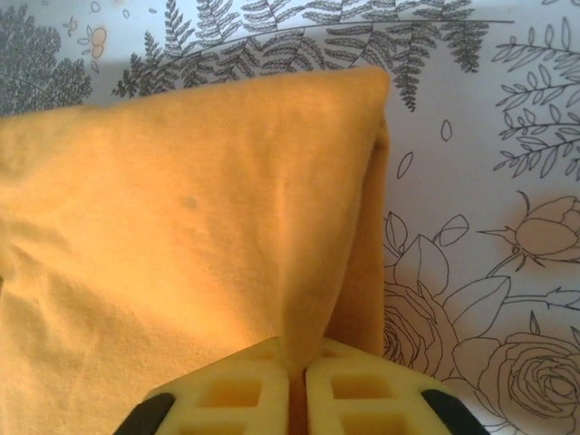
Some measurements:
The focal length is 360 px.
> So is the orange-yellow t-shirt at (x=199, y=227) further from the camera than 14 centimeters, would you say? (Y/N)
N
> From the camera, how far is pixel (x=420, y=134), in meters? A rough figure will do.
0.11 meters or so.
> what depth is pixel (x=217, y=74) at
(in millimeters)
That's 143 millimeters.
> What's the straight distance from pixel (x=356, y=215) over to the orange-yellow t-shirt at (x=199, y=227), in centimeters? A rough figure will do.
5 centimeters or so.
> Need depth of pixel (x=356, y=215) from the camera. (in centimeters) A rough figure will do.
Maybe 10 centimeters.
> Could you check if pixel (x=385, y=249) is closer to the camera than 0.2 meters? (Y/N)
Y
